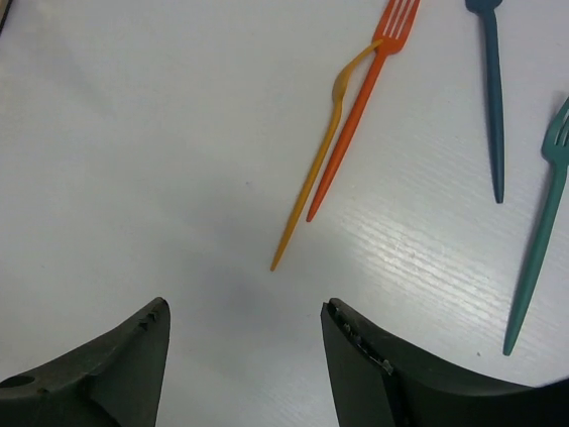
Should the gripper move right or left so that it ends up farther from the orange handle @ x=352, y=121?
Left.
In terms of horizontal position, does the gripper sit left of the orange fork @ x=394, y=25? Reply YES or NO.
YES.
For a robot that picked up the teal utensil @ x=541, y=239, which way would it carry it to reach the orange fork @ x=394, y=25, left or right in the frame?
Left.
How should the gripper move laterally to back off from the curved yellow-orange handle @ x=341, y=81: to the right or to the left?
Left.
